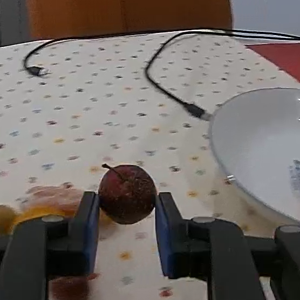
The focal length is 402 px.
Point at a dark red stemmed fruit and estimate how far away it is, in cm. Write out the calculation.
Location: (127, 194)
Edges: (127, 164), (127, 224)
Span in pixels = 224 - 164 = 60 px
True span ~ 2.3 cm
Distance from the camera = focal length * true span / span in pixels = 402 * 2.3 / 60 = 15.4 cm
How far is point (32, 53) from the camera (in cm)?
51.7
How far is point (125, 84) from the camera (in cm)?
45.2
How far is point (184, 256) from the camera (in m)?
0.10
